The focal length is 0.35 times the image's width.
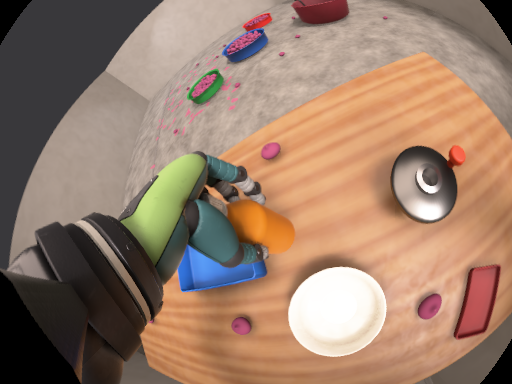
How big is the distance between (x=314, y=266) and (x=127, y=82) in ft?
23.233

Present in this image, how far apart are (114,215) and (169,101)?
9.386 ft

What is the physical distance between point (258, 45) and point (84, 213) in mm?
4178

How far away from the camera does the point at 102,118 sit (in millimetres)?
3114

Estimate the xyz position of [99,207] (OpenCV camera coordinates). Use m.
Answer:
(-3.064, 0.303, 2.524)

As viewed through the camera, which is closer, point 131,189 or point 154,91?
point 131,189

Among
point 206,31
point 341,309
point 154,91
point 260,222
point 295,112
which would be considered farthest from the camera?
point 154,91

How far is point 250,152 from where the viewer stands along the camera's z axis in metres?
0.447

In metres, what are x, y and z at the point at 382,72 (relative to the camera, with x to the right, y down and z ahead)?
(0.338, -0.319, 0.313)

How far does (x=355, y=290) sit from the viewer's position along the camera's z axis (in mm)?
224

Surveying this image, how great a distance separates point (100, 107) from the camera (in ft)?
10.150

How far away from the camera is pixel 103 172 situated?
2849 mm

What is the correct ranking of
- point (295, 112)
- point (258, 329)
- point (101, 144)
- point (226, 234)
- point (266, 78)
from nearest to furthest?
point (226, 234) < point (258, 329) < point (295, 112) < point (266, 78) < point (101, 144)

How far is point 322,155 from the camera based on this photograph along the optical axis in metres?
0.343

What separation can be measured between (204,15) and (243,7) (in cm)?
117.1

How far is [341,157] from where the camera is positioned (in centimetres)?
32.0

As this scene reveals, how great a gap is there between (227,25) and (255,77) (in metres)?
4.028

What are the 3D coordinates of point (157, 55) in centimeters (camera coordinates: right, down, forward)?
(-310.3, -430.0, 382.3)

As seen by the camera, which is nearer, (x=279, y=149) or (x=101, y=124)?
(x=279, y=149)

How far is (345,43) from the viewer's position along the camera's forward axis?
1.419 meters

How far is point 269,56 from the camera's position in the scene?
2031 millimetres

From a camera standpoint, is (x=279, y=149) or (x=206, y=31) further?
(x=206, y=31)

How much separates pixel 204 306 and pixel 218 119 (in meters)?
2.061
